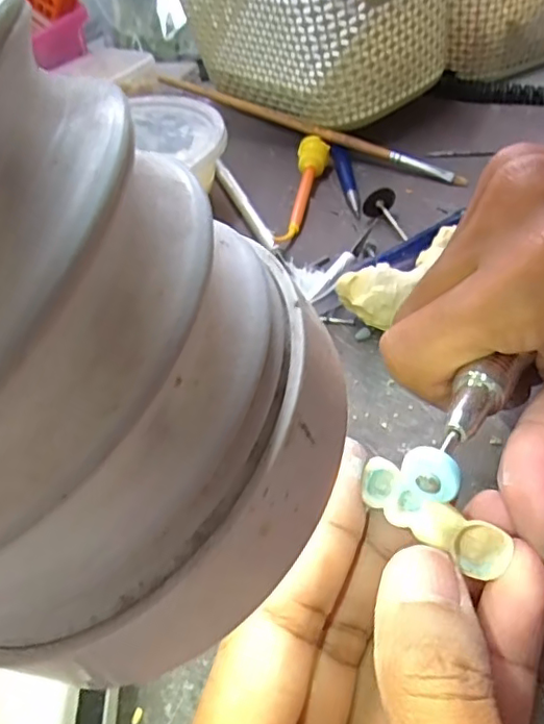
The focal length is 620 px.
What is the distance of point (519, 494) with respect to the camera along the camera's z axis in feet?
0.430

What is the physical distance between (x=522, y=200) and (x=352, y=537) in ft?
0.295

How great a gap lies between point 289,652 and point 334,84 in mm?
299

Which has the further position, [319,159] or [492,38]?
[492,38]

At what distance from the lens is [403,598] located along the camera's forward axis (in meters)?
0.120

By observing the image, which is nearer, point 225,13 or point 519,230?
point 519,230

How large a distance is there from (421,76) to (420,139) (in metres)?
0.035

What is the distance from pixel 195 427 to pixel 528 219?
0.380ft

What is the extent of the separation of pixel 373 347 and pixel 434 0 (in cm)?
21.6

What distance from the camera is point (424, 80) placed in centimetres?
36.0

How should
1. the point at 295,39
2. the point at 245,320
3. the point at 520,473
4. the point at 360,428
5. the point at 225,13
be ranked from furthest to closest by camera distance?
the point at 225,13
the point at 295,39
the point at 360,428
the point at 520,473
the point at 245,320

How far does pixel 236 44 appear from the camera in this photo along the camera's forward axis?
0.374 m

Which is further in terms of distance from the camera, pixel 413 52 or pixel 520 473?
pixel 413 52

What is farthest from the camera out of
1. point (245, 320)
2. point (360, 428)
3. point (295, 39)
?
point (295, 39)

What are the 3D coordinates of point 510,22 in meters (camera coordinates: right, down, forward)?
(0.150, -0.214, 0.378)

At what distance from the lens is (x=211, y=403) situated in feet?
0.211

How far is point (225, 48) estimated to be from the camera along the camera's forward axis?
386mm

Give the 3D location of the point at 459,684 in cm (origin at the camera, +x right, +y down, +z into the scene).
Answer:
(3.1, 5.3, 10.2)

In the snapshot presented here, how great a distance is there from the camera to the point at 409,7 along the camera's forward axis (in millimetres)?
324

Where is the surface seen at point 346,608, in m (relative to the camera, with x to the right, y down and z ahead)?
(0.017, 0.054, 0.138)

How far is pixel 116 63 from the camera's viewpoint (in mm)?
408

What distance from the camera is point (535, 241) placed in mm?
139

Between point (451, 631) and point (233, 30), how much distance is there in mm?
357
